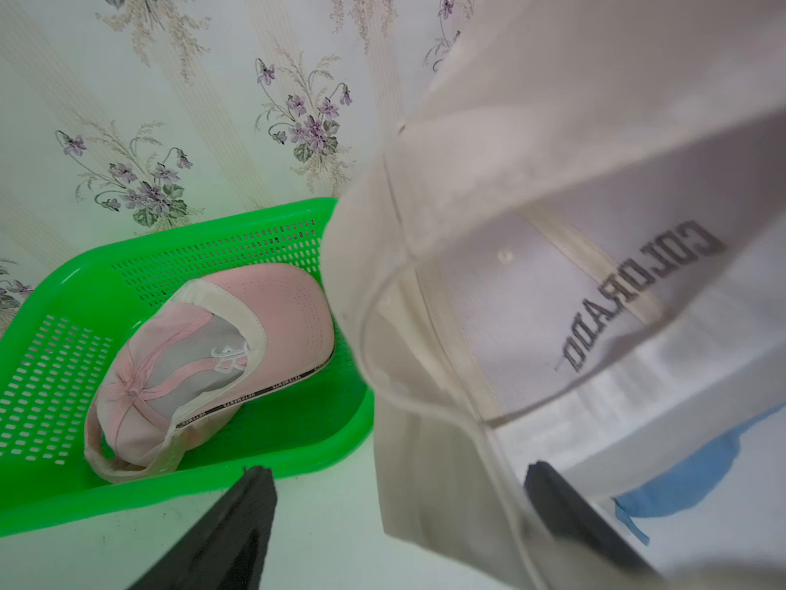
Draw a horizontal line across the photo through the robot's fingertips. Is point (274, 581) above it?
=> No
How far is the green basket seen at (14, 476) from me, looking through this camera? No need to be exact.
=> 29 centimetres
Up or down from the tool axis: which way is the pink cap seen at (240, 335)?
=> Down
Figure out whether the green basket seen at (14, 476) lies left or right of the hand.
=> Left
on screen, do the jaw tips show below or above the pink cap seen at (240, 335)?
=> Below
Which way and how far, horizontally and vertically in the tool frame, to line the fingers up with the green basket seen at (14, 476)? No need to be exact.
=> Left: 34 centimetres, then down: 18 centimetres
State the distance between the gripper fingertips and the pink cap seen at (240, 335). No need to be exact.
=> 34 centimetres
